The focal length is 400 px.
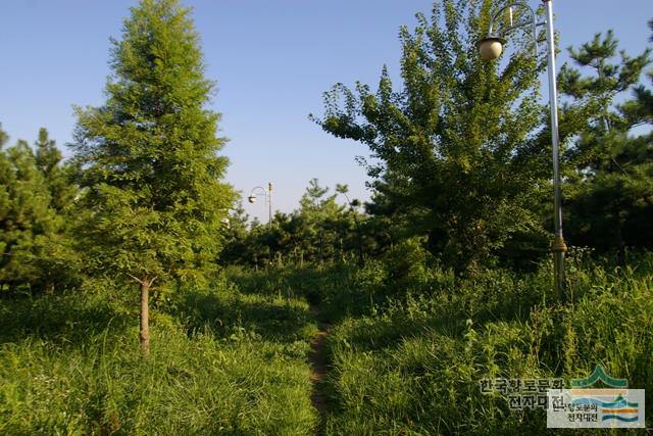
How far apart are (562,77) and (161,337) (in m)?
10.4

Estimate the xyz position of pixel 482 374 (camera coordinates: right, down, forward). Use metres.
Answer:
(1.67, 1.68, 4.34)

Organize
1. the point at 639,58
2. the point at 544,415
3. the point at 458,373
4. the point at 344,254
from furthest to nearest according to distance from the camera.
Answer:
the point at 344,254 → the point at 639,58 → the point at 458,373 → the point at 544,415

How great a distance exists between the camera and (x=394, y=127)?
782 cm

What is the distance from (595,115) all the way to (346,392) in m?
6.21

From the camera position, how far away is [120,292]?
320 inches

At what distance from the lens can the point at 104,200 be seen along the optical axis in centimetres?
536

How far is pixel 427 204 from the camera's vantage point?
25.0ft

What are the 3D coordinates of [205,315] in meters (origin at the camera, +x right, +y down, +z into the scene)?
(-2.87, 2.30, 9.56)

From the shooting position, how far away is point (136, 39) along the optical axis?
5754 mm

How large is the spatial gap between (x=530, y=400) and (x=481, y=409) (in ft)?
1.52

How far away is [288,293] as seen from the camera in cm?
1281

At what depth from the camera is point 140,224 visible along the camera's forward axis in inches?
204

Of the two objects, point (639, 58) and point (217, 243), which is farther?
point (639, 58)

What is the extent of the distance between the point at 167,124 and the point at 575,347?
5754 mm

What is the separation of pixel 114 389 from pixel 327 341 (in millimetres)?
4274

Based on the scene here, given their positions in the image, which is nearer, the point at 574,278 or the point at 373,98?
the point at 574,278

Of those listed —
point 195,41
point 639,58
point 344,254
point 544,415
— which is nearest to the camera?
point 544,415

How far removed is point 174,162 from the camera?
5504mm

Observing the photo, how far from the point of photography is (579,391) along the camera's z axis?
3707mm

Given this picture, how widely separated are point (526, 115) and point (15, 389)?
8.38m

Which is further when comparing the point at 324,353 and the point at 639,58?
the point at 639,58

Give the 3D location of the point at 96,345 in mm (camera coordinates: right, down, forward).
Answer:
(-3302, 1830, 5781)
